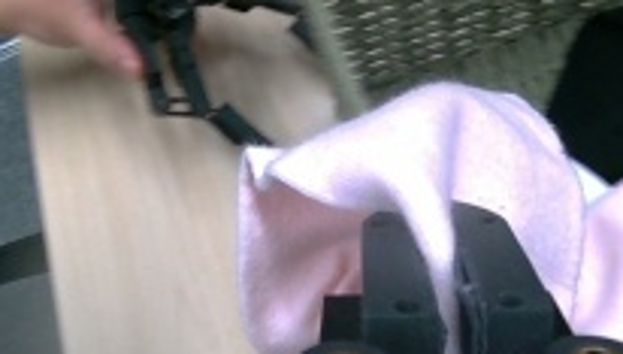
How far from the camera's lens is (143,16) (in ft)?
1.22

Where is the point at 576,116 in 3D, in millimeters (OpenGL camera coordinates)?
(145, 33, -351)

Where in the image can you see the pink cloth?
(458,146)

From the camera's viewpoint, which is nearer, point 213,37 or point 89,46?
point 89,46

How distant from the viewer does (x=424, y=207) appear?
0.10m

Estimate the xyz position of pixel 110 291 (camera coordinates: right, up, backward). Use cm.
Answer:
(-11.4, -6.7, -38.5)

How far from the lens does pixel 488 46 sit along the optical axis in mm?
394

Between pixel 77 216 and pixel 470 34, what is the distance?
0.26 meters

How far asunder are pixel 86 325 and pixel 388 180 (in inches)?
12.58

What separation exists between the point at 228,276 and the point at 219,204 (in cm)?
4.7

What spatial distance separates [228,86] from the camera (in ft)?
1.44

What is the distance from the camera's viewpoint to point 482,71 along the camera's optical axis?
39.1 cm

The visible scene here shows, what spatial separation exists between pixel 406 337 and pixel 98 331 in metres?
0.33

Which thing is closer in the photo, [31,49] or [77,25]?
[77,25]

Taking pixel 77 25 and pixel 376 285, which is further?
pixel 77 25

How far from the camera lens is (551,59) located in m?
0.38

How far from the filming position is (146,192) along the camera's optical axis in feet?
1.35

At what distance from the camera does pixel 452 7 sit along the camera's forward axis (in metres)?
0.36
